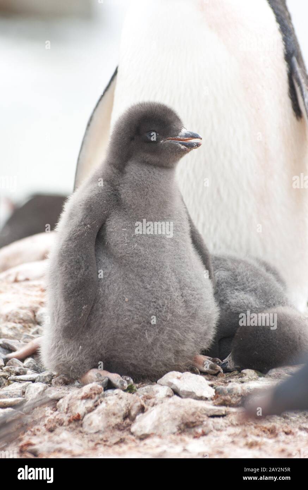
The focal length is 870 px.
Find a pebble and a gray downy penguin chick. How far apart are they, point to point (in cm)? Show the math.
Pebble: at (173, 416), depth ≈ 86.6 cm
Gray downy penguin chick: at (131, 261), depth ≈ 96.9 cm
Difference across the image ≈ 15.9 cm
Depth difference = 96.9 - 86.6 = 10.3 cm
Straight-line distance = √(difference across the image² + depth difference²) = √(15.9² + 10.3²) = 18.9 cm
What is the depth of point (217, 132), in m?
1.309
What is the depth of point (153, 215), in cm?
98.4
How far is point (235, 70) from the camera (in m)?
1.308
